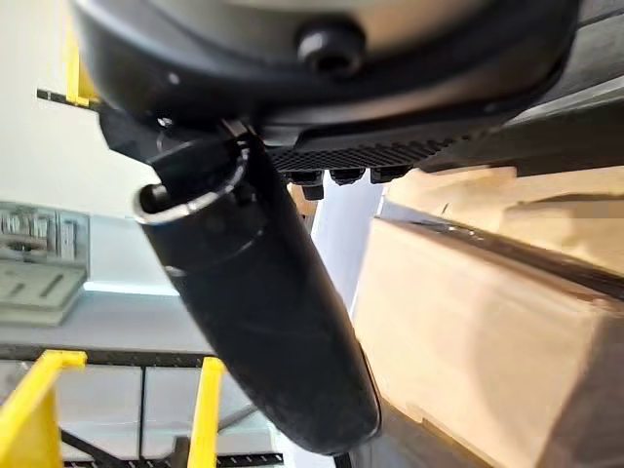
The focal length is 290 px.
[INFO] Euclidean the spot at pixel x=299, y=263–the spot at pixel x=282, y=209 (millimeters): 13
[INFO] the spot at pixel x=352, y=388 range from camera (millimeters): 88
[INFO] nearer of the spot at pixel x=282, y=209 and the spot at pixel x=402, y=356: spot at pixel x=282, y=209
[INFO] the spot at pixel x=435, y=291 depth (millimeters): 250
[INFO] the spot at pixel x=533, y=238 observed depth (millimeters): 179
